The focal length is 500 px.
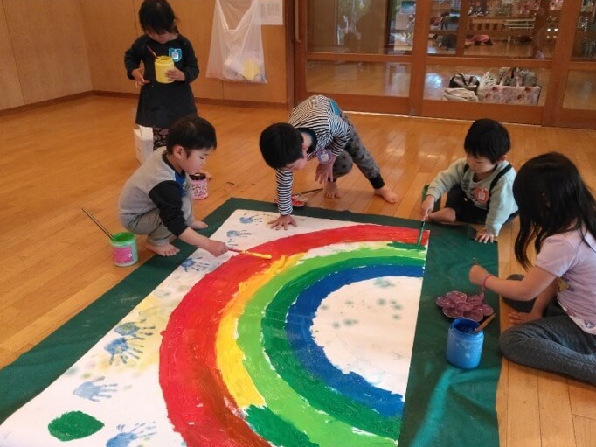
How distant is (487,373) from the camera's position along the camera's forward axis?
150 centimetres

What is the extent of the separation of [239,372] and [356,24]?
3866 mm

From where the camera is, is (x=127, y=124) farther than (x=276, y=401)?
Yes

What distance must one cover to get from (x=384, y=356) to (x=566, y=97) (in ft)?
11.4

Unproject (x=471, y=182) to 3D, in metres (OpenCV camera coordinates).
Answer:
(0.79, -0.19, 2.29)

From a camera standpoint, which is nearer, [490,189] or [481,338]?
[481,338]

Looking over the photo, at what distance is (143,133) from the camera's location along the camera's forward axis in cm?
315

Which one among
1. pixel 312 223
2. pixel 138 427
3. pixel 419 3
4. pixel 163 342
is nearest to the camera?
pixel 138 427

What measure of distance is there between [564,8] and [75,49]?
474 cm

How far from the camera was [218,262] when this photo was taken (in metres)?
2.09

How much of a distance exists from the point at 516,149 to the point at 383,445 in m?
2.89

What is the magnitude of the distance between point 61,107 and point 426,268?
179 inches

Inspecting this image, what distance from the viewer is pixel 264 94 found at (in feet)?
16.1

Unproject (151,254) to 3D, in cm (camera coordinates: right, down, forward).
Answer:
(-64, 13, 219)

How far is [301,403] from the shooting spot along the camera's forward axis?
54.6 inches

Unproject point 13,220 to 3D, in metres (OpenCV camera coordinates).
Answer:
(-1.45, -0.02, 2.55)

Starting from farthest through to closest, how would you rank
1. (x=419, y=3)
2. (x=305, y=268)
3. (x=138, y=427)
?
(x=419, y=3), (x=305, y=268), (x=138, y=427)

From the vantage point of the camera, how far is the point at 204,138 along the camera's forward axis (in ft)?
6.21

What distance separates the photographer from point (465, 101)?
4.34 meters

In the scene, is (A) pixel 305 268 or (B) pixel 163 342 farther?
(A) pixel 305 268

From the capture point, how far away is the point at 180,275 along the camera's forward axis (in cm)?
200

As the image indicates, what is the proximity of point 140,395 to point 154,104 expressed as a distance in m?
2.01

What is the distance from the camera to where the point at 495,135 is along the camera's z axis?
2.00 metres
